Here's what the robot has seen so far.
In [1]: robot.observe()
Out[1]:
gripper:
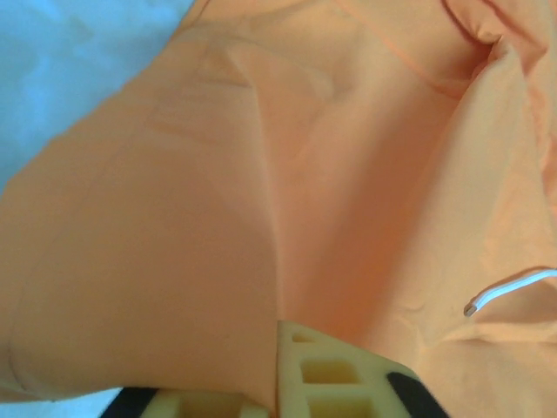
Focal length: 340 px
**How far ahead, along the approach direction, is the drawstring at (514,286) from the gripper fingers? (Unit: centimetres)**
12.3 centimeters.

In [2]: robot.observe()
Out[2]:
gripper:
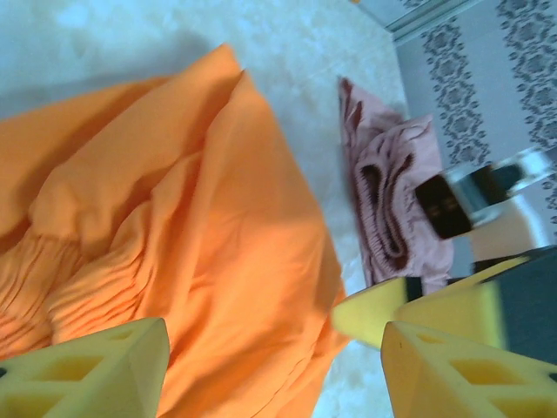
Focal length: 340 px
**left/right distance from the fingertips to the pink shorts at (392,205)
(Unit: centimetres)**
14.6 centimeters right.

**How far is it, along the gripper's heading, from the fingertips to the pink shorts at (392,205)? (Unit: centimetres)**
31.9 centimeters.

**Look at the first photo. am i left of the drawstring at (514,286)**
Yep.

